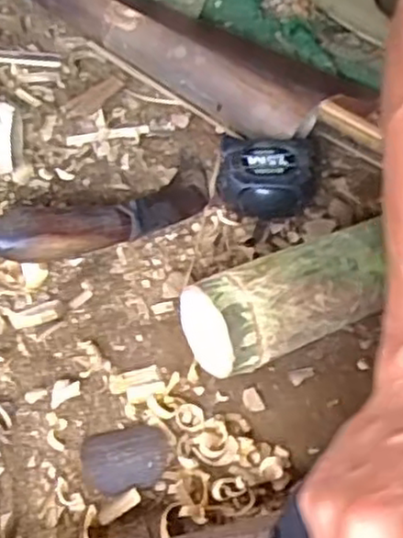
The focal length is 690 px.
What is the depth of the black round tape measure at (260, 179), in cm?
61.6
